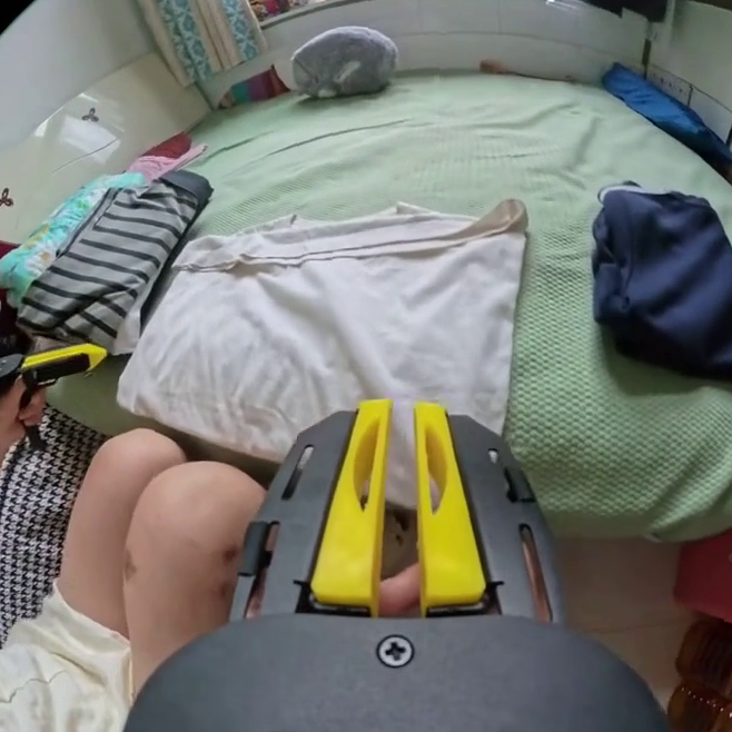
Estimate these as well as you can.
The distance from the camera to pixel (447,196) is 45 cm.
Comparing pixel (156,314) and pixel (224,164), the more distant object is pixel (224,164).
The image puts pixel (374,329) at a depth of 35 cm.
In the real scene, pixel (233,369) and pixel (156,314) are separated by 26 cm, point to point.
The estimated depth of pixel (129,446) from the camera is 38 cm.
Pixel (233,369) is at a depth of 39 cm.
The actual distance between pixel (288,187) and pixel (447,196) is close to 36 cm.
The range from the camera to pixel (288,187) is 62 cm.
